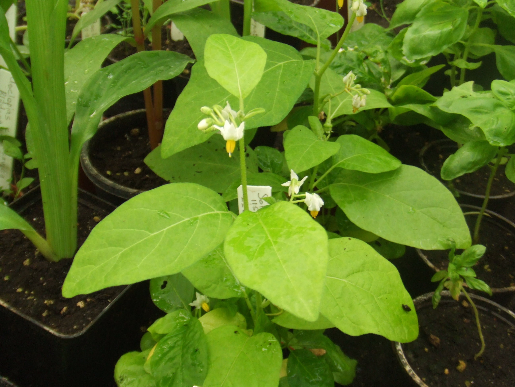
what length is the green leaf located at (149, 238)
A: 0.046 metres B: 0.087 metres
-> B
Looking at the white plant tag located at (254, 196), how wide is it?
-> 0.015 metres.
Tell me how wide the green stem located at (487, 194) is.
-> 0.003 metres.
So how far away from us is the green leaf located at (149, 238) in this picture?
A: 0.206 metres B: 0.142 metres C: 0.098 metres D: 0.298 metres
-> D
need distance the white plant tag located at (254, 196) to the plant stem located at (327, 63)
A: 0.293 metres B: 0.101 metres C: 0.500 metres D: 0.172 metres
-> B
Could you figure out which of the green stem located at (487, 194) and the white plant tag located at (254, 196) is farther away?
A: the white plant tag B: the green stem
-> B
